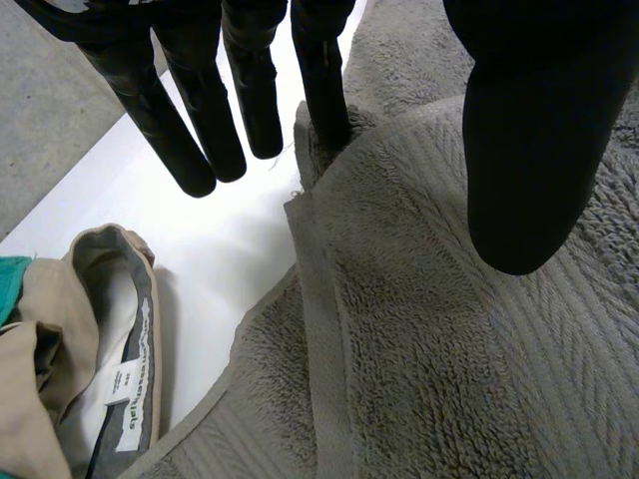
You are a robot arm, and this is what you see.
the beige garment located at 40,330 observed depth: 215 millimetres
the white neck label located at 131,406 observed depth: 182 millimetres
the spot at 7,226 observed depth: 492 millimetres
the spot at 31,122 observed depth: 486 millimetres
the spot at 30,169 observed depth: 495 millimetres
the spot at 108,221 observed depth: 342 millimetres
